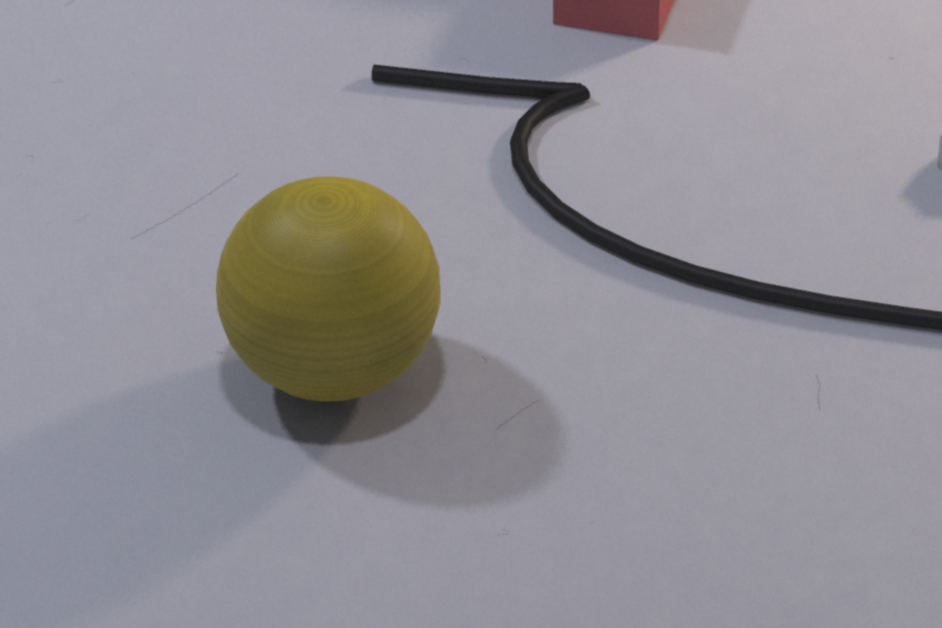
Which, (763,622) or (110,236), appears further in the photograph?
(110,236)

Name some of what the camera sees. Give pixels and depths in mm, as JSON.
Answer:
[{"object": "ball", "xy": [328, 288], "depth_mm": 1022}]

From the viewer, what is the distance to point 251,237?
103.5 centimetres

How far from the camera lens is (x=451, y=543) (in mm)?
1021

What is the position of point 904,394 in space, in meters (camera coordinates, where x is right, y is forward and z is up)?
(0.143, 1.071, -0.027)

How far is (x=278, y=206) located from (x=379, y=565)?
120mm

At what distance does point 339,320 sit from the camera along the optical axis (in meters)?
1.024

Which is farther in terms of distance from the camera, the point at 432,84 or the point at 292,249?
the point at 432,84

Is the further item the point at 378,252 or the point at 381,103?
the point at 381,103

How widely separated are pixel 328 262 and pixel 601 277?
0.131 m

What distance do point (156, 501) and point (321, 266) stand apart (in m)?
0.093

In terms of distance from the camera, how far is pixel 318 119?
118.9 cm

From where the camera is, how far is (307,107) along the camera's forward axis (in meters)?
1.194

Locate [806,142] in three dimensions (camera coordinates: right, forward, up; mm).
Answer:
(121, 1175, 62)

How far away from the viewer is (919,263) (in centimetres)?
112.3

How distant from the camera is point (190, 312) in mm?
1107

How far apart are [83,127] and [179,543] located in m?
0.222

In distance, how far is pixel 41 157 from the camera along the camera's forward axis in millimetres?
1173
